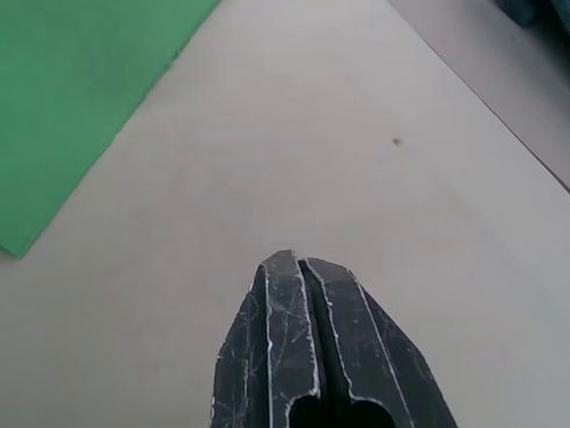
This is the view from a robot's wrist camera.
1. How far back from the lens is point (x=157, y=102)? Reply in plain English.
Somewhere near 0.162 m.
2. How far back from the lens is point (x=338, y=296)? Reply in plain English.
Somewhere near 0.074 m.
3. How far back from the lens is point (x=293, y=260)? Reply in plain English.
Somewhere near 0.085 m.
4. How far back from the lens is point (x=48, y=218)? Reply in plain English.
Somewhere near 0.129 m.
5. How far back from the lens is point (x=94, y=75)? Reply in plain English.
Somewhere near 0.157 m.
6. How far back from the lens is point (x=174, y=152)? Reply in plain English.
Somewhere near 0.154 m.
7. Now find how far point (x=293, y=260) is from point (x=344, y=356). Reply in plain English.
Best guess: 0.025 m.
